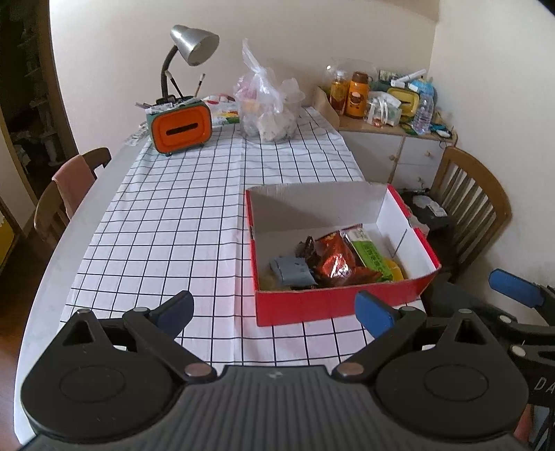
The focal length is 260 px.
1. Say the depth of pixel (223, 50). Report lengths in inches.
Its depth is about 35.1 inches.
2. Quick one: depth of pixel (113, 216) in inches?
Pixel (113, 216) sits about 21.6 inches away.
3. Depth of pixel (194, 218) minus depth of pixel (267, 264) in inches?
About 3.3 inches further away.
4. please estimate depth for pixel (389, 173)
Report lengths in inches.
40.3 inches.
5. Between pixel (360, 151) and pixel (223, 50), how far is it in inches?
It comes to 28.2 inches.
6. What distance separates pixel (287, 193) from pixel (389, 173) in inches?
29.4 inches
